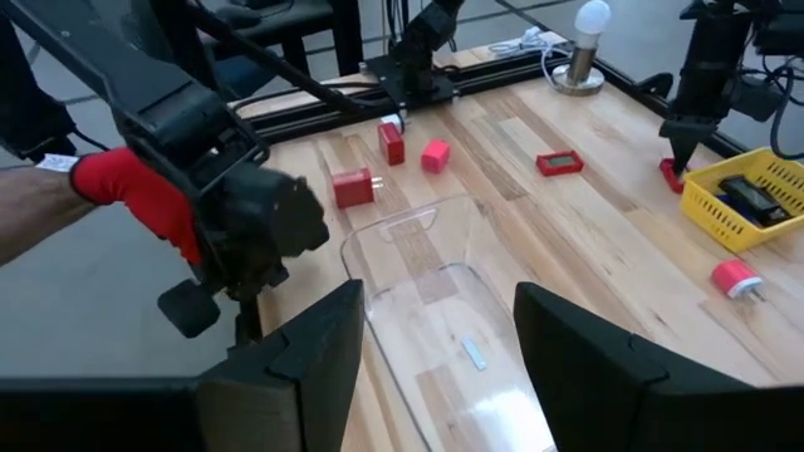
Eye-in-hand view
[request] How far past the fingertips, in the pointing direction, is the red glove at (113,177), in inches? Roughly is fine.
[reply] 9 in.
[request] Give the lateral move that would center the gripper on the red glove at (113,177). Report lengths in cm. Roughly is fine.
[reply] Left 26 cm.
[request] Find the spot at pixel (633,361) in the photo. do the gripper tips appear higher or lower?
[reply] Higher.
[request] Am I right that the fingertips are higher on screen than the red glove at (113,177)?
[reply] No.
